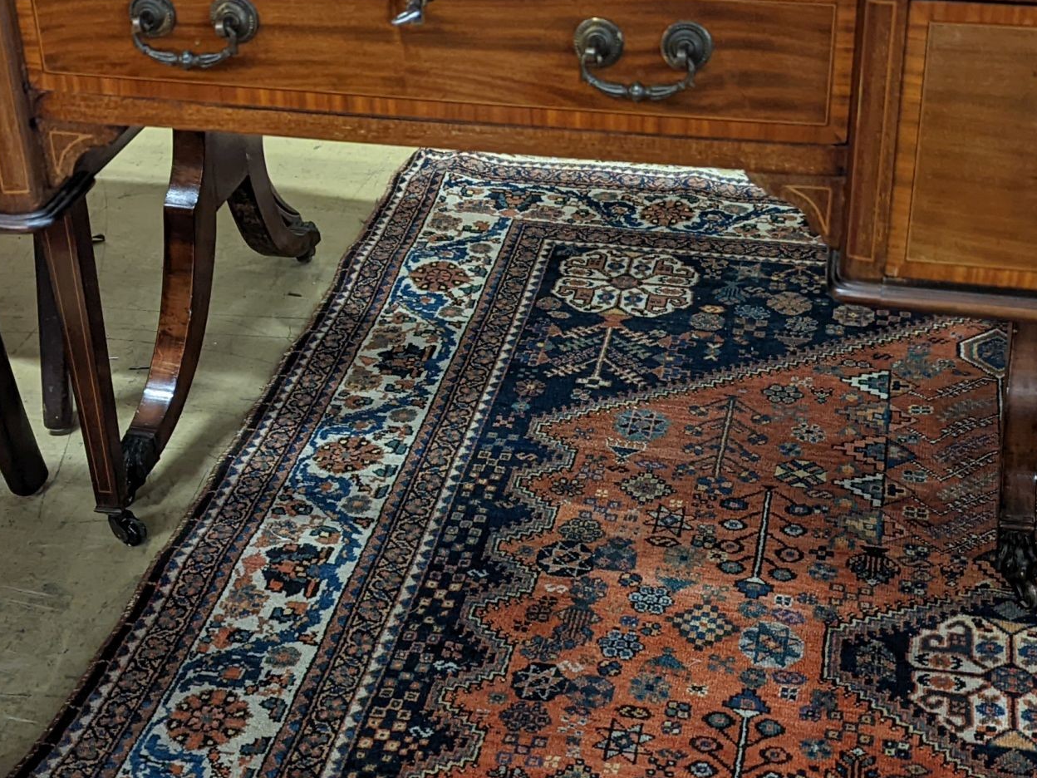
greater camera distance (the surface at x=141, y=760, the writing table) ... The surface at x=141, y=760
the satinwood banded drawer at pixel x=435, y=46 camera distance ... 42.1 inches
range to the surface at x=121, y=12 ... 43.0 inches
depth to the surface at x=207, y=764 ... 61.8 inches
